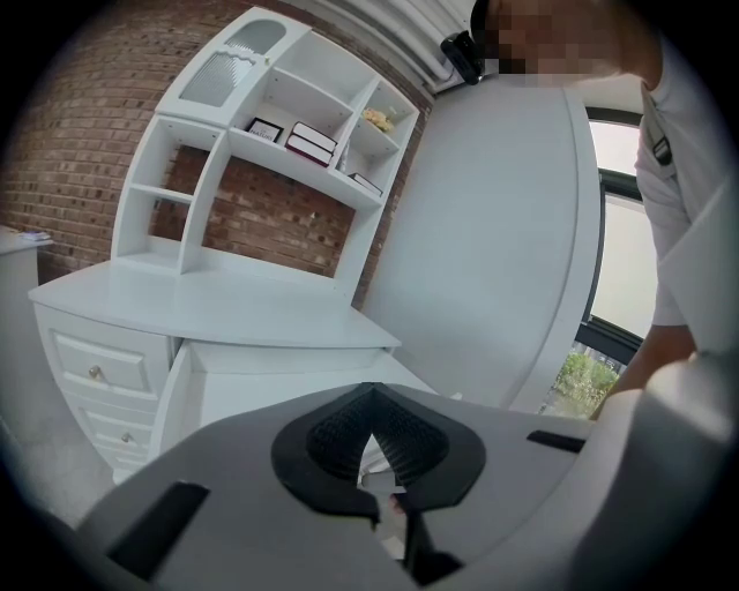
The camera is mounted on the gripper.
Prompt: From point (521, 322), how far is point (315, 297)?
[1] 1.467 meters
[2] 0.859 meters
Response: 2

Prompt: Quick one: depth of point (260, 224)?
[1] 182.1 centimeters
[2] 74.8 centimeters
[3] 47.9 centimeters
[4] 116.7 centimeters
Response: 2

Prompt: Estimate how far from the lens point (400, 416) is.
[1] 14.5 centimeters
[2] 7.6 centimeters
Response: 2

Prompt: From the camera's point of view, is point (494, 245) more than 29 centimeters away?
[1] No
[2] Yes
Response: 2

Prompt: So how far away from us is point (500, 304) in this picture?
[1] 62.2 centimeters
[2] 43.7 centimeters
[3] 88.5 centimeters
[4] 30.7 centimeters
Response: 1

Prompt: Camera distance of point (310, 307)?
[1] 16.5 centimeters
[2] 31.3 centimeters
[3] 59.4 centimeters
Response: 3

